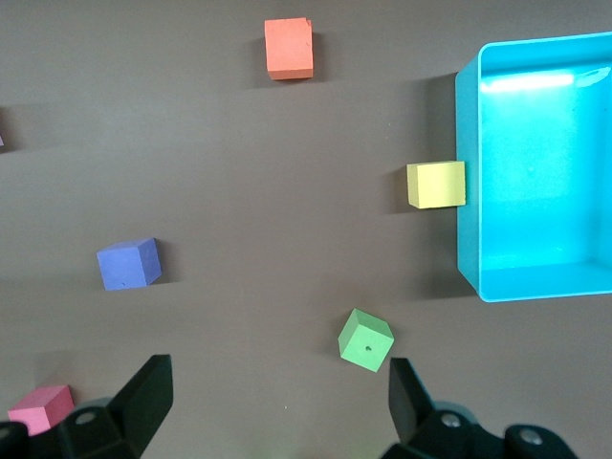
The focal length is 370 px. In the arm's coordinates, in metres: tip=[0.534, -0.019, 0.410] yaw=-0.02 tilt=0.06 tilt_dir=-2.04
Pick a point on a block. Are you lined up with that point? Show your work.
Block: at (366, 338)
Going straight down, the gripper lands at: (305, 225)
Gap right in the image: about 0.089 m
Gap up in the image: about -0.161 m
Image right, in the arm's axes = (cos(yaw), sin(yaw)) = (cos(-0.02), sin(-0.02)) = (1.000, -0.020)
Image up, in the arm's axes = (-sin(yaw), cos(yaw)) = (0.020, 1.000)
Move = gap right * image right + gap up * image up = 0.089 * (1.000, -0.020) + (-0.161) * (0.020, 1.000) = (0.086, -0.163) m
New position = tip + move = (0.534, -0.019) + (0.086, -0.163) = (0.620, -0.182) m
Length of the move = sqrt(0.086^2 + (-0.163)^2) = 0.184 m
Lined up (within 0.02 m)? 0.184 >= 0.02, so no
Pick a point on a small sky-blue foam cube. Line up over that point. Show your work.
Small sky-blue foam cube: at (130, 262)
Going straight down, the gripper lands at: (305, 225)
Gap right in the image: about -0.249 m
Gap up in the image: about -0.042 m
Image right, in the arm's axes = (cos(yaw), sin(yaw)) = (cos(-0.02), sin(-0.02)) = (1.000, -0.020)
Image up, in the arm's axes = (-sin(yaw), cos(yaw)) = (0.020, 1.000)
Move = gap right * image right + gap up * image up = -0.249 * (1.000, -0.020) + (-0.042) * (0.020, 1.000) = (-0.250, -0.037) m
New position = tip + move = (0.534, -0.019) + (-0.250, -0.037) = (0.284, -0.056) m
Length of the move = sqrt((-0.250)^2 + (-0.037)^2) = 0.253 m
Lined up before the move (within 0.02 m)? 0.253 >= 0.02, so no
